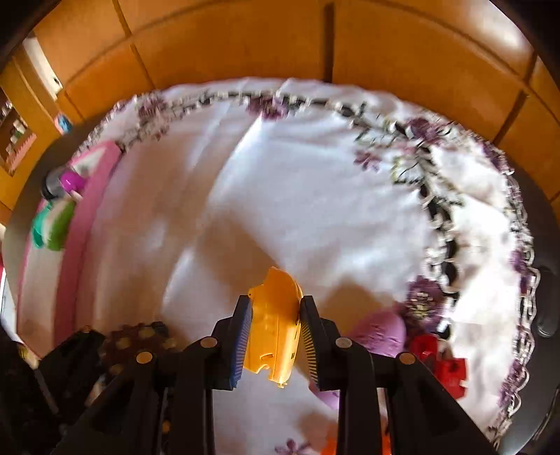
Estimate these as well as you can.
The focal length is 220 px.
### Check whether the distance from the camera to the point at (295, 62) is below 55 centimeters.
yes

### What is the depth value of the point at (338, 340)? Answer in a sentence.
The z-distance from the camera to the point at (338, 340) is 7.9 centimeters.

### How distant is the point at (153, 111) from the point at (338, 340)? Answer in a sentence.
The real-world distance between the point at (338, 340) and the point at (153, 111) is approximately 40.3 centimeters.

